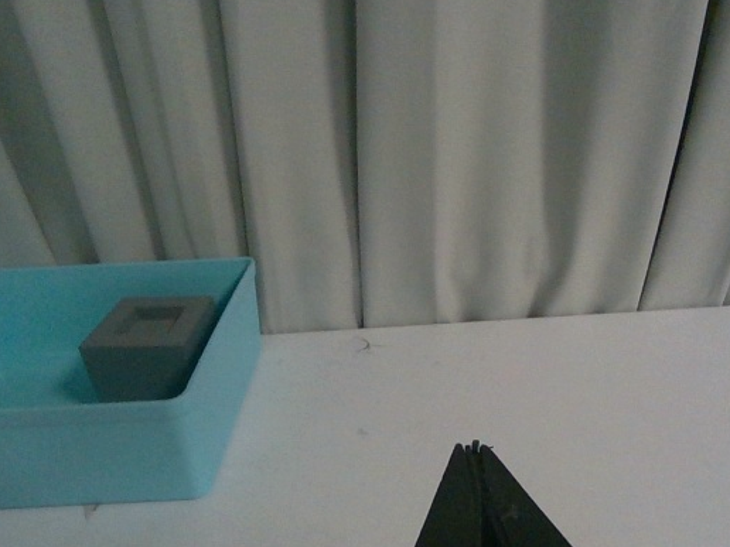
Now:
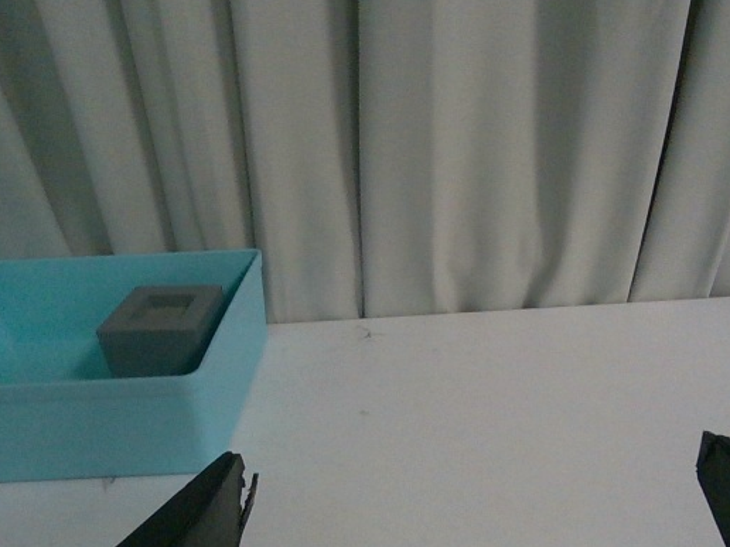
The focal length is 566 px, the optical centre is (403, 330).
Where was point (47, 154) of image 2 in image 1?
[27, 158]
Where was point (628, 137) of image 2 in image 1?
[642, 138]
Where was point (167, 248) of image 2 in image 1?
[156, 254]
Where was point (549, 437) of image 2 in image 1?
[560, 458]
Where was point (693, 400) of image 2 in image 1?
[712, 417]
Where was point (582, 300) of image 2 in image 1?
[590, 308]
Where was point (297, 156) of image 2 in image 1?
[292, 159]
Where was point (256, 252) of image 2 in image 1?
[249, 260]
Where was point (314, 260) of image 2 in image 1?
[311, 268]
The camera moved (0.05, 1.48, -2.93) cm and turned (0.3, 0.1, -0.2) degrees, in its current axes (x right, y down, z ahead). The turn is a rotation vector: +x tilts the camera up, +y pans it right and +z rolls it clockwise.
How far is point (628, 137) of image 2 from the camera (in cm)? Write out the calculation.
Same point in image 1: (642, 138)
Lens distortion: small
Corrected for the turn = (642, 138) rotated by (-0.3, -0.1, 0.2) degrees = (641, 142)
Disparity in x = 641 − 628 = 13 px
Pixels from centre = 641 − 403 = 238 px
Depth = (focal length × move right − pixels from centre × move ahead) ÷ disparity = (566 × 0.05 − 238 × (-2.93)) ÷ 13 = (28.3 − (-697.34)) ÷ 13 = 725.64 ÷ 13 = 55.8 cm
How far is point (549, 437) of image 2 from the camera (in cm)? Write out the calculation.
Same point in image 1: (560, 458)
Lens distortion: small
Corrected for the turn = (560, 458) rotated by (-0.3, -0.1, 0.2) degrees = (559, 462)
Disparity in y = 462 − 437 = 25 px
Pixels from centre = 462 − 330 = 132 px
Depth = (focal length × move down − pixels from centre × move ahead) ÷ disparity = (566 × 1.48 − 132 × (-2.93)) ÷ 25 = (837.68 − (-386.76)) ÷ 25 = 1224.44 ÷ 25 = 49.0 cm
